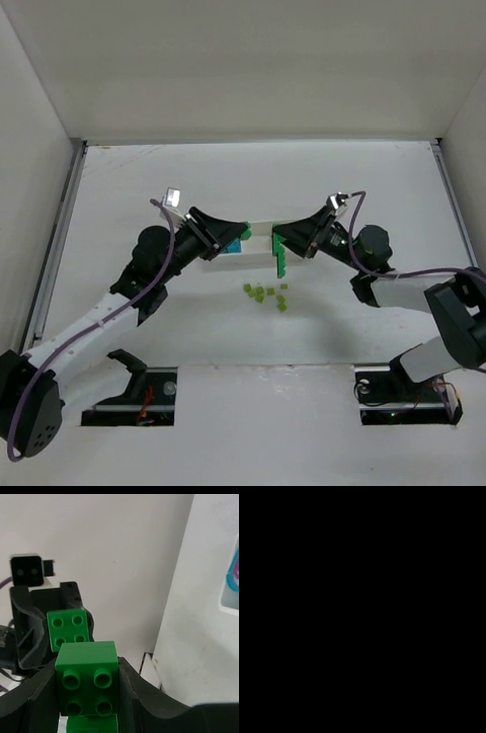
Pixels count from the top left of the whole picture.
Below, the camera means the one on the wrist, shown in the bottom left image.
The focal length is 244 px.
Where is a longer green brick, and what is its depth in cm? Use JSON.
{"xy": [85, 687], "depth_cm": 12.4}
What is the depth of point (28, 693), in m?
0.090
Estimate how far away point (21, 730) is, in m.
0.067
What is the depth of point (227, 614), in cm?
38.9
